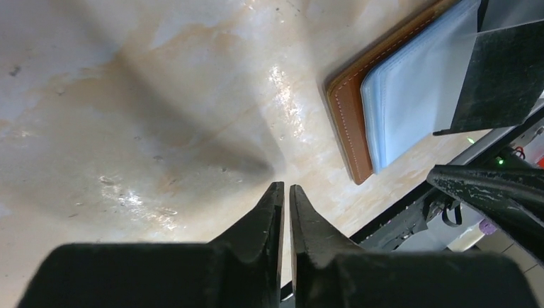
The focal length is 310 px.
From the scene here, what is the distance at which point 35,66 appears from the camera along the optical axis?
2.90 inches

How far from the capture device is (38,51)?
0.072 meters

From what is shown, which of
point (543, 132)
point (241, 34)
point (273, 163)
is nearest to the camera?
point (241, 34)

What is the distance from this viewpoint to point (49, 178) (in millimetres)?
95

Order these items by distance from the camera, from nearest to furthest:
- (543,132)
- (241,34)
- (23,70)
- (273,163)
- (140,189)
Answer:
(23,70), (241,34), (140,189), (273,163), (543,132)

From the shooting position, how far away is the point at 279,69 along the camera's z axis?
0.368 ft

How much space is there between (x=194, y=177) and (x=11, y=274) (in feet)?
0.233

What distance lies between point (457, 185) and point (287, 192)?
0.086 m

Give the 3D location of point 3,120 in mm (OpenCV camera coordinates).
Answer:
(-66, -8, 78)

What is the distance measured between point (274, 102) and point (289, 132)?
0.022 metres

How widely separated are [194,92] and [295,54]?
0.039 meters

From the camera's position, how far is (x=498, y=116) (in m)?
0.167

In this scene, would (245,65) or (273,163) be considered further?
(273,163)

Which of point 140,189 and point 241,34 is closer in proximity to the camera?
point 241,34

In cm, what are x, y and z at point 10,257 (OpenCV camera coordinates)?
(-8.8, 3.5, 10.7)

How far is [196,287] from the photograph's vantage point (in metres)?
0.031

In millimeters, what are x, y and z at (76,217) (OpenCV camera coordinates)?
(-69, 22, 110)

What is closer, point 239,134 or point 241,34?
point 241,34

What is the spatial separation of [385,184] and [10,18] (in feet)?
0.799

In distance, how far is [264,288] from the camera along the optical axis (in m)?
0.062

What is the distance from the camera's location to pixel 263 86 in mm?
113

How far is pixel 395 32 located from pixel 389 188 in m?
0.166

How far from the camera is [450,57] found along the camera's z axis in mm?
138
